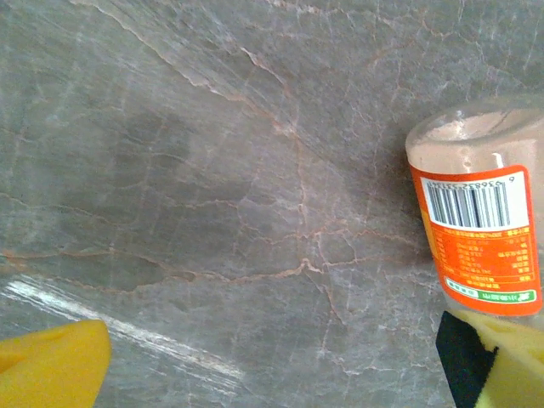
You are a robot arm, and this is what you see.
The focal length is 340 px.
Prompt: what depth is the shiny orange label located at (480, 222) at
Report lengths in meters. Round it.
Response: roughly 0.13 m

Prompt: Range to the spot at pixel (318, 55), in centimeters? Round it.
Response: roughly 15 cm

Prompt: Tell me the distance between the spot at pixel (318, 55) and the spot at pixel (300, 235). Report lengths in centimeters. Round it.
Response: roughly 8 cm

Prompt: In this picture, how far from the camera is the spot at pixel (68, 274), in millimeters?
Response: roughly 134 mm

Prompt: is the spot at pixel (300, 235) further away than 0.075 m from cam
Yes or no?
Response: yes

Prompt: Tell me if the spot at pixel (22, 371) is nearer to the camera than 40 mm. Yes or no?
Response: no

